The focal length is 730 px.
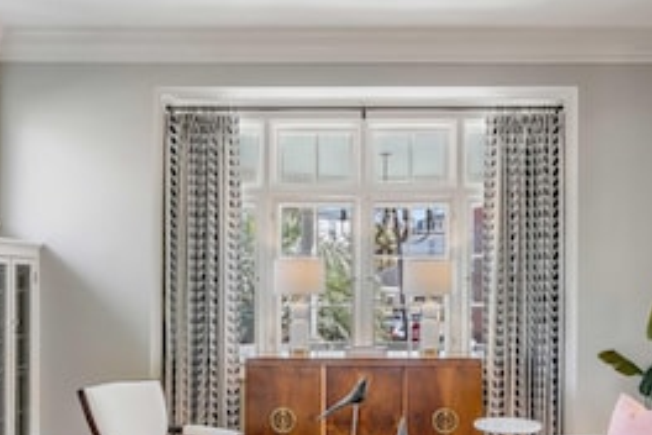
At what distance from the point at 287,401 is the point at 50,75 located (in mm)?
2699

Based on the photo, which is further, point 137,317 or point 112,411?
point 137,317

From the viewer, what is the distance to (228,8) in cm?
458

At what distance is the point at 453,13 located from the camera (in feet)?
15.2

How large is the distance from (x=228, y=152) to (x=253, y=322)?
1.25 m

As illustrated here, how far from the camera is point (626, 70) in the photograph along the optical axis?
16.4 ft

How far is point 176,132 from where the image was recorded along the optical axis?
530 centimetres

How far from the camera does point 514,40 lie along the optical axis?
4.95 meters

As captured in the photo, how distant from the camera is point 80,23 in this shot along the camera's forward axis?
494 centimetres

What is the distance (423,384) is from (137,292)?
2023mm

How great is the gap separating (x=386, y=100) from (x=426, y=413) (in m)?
2.23

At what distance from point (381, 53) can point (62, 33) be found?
2.10 metres

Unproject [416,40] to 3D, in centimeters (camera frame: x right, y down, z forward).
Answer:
(60, -115, 496)

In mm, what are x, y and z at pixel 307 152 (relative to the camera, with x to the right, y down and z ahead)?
(-129, -470, 5546)

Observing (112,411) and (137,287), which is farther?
(137,287)

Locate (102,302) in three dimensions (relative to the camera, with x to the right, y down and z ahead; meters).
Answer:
(-1.50, 0.59, 4.99)

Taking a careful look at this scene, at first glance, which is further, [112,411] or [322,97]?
[322,97]

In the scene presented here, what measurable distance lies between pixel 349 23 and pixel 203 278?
1.99 m

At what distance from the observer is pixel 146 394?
4.04 m

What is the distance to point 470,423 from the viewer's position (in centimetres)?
470

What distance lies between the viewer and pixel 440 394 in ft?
15.5
